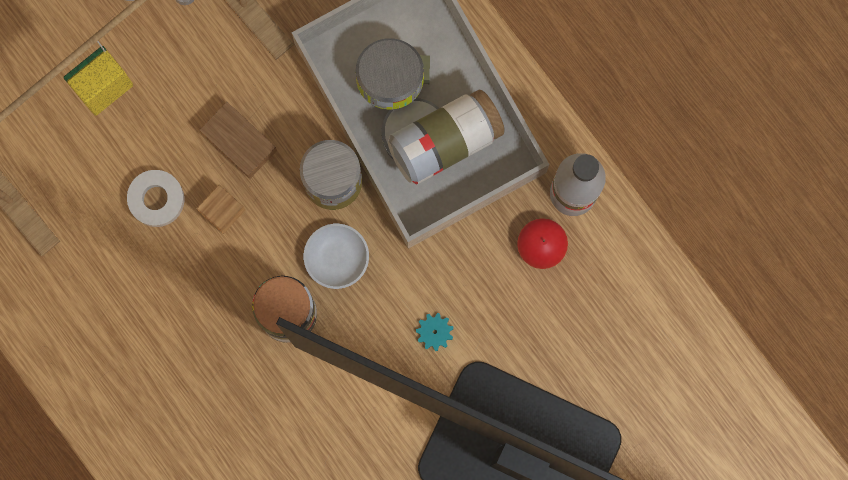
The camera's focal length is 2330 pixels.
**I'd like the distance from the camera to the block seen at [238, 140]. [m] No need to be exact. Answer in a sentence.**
As far as I can tell, the block seen at [238, 140] is 2.9m from the camera.

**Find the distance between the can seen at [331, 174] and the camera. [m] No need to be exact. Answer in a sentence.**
The can seen at [331, 174] lies at roughly 2.8m from the camera.

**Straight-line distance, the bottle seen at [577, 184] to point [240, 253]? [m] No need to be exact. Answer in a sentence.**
Going straight from the bottle seen at [577, 184] to point [240, 253] covers 0.5m.

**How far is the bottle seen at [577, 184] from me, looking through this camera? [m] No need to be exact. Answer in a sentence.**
The distance between the lens and the bottle seen at [577, 184] is 2.8m.

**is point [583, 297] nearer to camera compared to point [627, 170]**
Yep

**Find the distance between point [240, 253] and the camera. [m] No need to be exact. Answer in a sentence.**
In camera coordinates, point [240, 253] has a depth of 2.9m.

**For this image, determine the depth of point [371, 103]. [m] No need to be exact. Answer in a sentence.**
The camera is separated from point [371, 103] by 2.9m.

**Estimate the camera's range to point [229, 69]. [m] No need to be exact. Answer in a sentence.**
Along the camera's viewing axis, point [229, 69] is 3.0m out.

